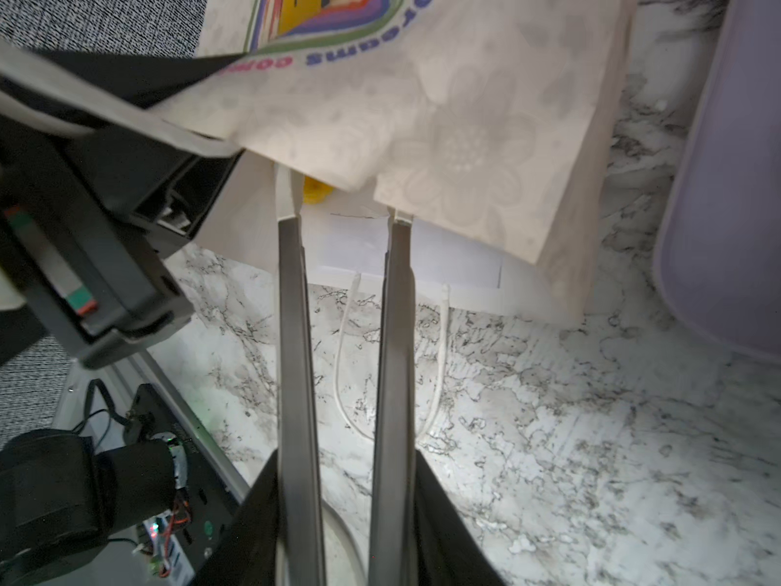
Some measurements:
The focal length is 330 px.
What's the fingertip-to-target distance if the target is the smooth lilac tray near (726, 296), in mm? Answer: 174 millimeters
